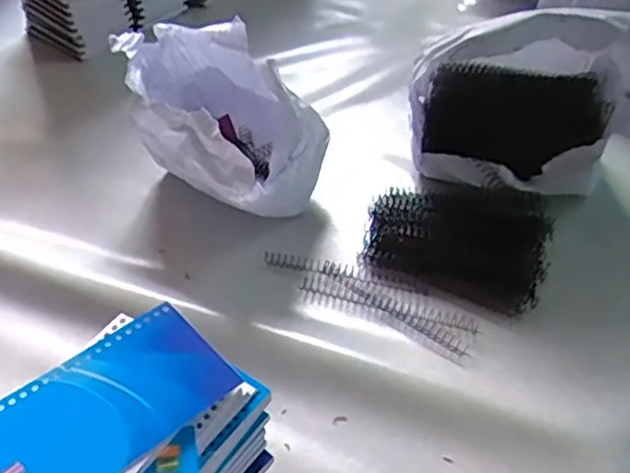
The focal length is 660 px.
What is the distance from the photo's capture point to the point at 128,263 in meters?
0.596

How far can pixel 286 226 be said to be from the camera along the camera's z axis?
2.035ft

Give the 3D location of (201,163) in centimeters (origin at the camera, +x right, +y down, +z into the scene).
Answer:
(-9.9, -6.3, 57.4)

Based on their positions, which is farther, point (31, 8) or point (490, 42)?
point (31, 8)

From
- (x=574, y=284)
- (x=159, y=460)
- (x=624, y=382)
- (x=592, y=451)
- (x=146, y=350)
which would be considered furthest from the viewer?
(x=574, y=284)

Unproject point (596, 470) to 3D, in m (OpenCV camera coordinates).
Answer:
(0.196, 0.163, 0.457)

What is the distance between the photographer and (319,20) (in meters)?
1.007

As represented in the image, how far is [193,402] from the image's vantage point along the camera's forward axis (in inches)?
13.70

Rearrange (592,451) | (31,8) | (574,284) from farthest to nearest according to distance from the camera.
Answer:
(31,8), (574,284), (592,451)

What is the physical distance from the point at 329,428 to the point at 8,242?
0.360m

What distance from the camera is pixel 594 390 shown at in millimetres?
509

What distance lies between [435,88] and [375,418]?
30.2 cm

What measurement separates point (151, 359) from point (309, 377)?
0.594ft

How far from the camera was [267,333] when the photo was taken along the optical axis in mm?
546

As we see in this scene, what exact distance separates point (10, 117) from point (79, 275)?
1.012ft

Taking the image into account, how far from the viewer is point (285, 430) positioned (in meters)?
0.488

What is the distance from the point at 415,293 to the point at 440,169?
14.0 centimetres

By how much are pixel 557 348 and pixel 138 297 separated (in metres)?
0.356

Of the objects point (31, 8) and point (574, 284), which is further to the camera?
point (31, 8)

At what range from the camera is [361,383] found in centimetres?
51.4

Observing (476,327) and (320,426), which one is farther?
(476,327)

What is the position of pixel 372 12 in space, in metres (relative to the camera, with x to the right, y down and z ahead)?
(0.084, -0.327, 0.959)

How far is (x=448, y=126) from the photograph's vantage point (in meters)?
0.650
